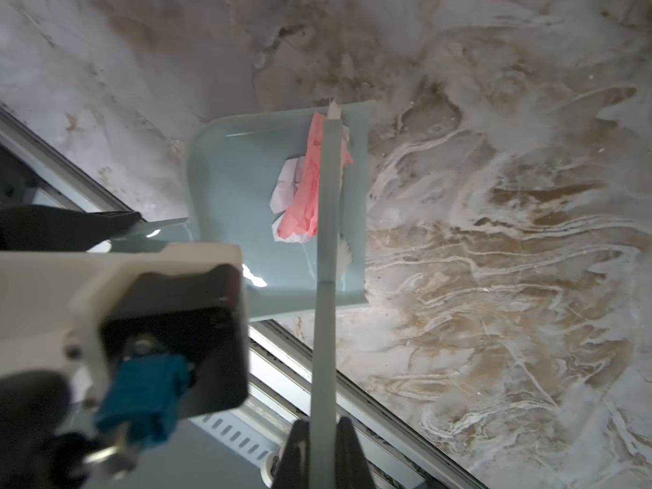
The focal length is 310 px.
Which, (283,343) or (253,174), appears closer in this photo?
(253,174)

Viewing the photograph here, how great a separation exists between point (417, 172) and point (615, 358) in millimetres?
206

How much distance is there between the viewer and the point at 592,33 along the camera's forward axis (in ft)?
0.580

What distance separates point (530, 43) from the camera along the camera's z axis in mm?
181

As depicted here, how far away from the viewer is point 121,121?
0.215 metres

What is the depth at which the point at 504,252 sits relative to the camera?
8.68 inches

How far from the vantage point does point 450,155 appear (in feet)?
0.666

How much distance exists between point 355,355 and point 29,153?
285mm

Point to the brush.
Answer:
[327, 317]

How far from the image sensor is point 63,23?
19.8 centimetres

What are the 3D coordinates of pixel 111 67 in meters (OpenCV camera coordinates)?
(-0.138, -0.106, 0.205)

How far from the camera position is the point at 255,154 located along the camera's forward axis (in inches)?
7.92

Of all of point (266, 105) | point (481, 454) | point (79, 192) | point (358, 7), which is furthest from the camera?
point (481, 454)

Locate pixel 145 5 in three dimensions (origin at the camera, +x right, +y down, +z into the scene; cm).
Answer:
(-10.8, -13.3, 19.1)

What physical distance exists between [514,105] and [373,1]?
9.9cm

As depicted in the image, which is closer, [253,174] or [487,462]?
[253,174]

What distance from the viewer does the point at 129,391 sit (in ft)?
0.204

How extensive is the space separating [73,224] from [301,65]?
0.145 meters
